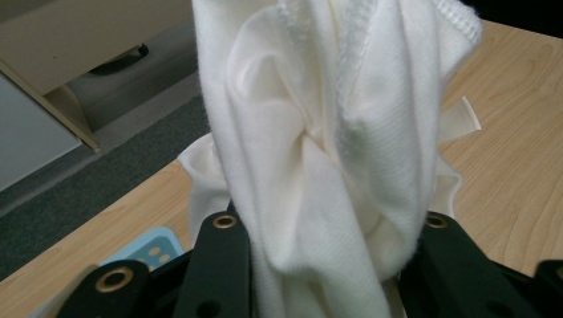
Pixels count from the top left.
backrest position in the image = not in the image
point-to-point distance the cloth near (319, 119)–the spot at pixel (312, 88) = 8 mm
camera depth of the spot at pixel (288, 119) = 76 mm
